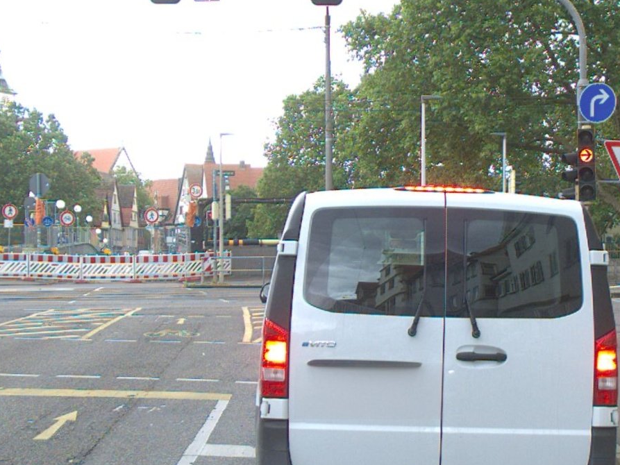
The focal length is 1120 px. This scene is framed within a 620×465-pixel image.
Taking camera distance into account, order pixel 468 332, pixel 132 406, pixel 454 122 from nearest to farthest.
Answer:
pixel 468 332, pixel 132 406, pixel 454 122

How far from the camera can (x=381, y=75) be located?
43637 millimetres

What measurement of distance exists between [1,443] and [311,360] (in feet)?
14.8

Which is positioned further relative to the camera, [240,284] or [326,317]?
[240,284]

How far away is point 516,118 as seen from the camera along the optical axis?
4163cm

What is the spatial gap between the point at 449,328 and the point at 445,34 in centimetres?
3755

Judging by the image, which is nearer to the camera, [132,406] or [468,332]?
[468,332]

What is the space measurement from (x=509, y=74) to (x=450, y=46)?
5097 mm

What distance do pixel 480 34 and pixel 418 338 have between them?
37600 mm

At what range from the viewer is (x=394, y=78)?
4360 cm

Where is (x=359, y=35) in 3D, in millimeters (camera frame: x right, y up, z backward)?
(1995, 7514, -45015)

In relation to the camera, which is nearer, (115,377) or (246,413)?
(246,413)

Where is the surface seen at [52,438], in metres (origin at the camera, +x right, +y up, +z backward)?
(-2.14, -1.63, -9.43)

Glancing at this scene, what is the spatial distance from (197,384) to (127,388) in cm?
85

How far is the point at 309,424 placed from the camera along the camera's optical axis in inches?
213

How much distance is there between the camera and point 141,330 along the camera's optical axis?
66.0 feet

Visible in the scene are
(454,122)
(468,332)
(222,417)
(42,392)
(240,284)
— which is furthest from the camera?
(454,122)

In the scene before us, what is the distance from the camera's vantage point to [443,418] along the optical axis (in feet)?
17.6

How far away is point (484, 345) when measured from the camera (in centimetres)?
537

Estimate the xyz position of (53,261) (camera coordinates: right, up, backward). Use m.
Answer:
(-10.41, -1.15, -46.47)

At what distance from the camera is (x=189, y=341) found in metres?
18.1

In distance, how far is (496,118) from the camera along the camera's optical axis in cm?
4186

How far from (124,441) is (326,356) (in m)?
4.34
